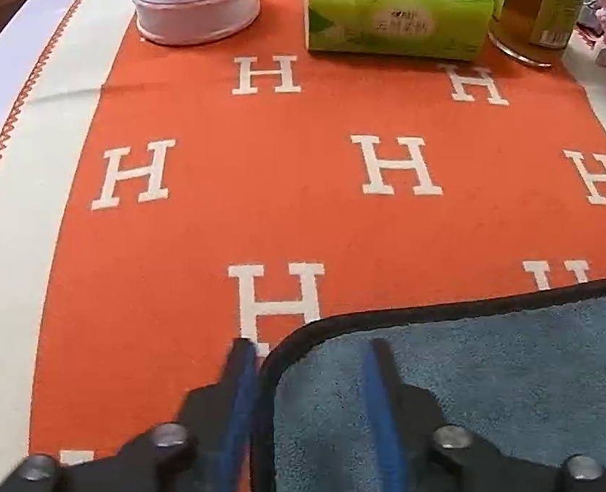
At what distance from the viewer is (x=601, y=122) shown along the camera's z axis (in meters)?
0.285

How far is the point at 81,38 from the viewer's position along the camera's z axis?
0.329 meters

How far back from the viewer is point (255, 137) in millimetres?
256

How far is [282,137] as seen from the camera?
0.257 m

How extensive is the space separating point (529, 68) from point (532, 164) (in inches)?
4.88

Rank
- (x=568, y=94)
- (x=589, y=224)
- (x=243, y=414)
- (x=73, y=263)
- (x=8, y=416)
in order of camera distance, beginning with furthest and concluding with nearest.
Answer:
(x=568, y=94) > (x=589, y=224) > (x=73, y=263) > (x=8, y=416) > (x=243, y=414)

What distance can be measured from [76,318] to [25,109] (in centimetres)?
19.0

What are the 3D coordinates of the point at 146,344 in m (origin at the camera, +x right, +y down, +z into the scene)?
(-0.070, 0.044, 0.187)

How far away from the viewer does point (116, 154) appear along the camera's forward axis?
24.9cm

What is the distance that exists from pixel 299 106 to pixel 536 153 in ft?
0.521

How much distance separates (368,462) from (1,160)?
286 mm

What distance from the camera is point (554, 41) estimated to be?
0.292 metres

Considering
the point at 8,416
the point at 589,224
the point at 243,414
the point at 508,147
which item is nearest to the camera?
the point at 243,414

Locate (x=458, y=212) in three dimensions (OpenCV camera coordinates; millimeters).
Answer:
(84, -18, 230)

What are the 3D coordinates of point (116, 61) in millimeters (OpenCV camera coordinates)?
(-146, -144, 304)

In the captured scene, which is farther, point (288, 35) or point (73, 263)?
point (288, 35)

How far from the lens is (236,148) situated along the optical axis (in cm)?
25.1

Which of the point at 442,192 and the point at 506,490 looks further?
the point at 442,192

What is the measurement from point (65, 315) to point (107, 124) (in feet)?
0.443

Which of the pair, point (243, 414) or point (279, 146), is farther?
point (279, 146)

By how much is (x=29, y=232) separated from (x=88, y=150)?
65 millimetres

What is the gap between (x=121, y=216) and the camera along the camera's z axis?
22.4 centimetres

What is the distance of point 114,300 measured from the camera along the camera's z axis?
0.648 ft
